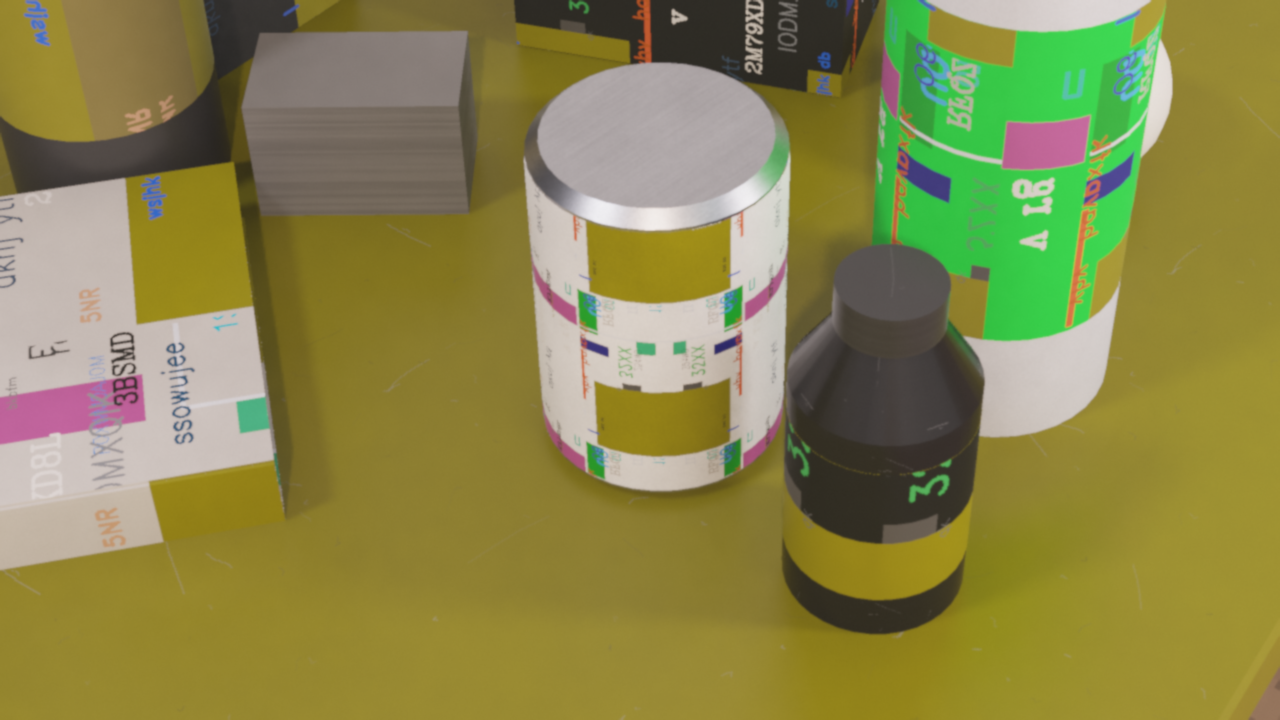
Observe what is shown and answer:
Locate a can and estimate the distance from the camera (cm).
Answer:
(659, 273), 60.6 cm

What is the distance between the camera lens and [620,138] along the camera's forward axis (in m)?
0.618

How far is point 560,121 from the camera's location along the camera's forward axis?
2.049 feet

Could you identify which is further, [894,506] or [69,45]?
[69,45]

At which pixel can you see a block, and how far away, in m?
[362, 123], 0.743 m

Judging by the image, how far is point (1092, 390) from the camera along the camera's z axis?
0.692 meters

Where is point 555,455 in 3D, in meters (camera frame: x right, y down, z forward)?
(-0.026, 0.029, 0.684)

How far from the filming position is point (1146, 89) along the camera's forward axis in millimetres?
618

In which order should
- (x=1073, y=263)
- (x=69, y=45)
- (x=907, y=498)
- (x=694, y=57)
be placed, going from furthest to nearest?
1. (x=694, y=57)
2. (x=69, y=45)
3. (x=1073, y=263)
4. (x=907, y=498)

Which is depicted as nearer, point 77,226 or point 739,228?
point 739,228

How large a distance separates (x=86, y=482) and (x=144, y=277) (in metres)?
0.090

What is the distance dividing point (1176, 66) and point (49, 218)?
1.328ft

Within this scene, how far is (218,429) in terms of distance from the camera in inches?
25.97

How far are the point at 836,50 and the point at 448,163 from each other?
148mm

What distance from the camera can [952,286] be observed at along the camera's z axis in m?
0.649

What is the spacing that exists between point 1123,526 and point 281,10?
0.377 m

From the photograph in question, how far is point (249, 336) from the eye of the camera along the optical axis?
0.689 meters

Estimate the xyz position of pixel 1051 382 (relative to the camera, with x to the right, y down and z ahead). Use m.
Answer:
(0.124, 0.007, 0.673)

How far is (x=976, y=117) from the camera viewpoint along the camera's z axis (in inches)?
23.83
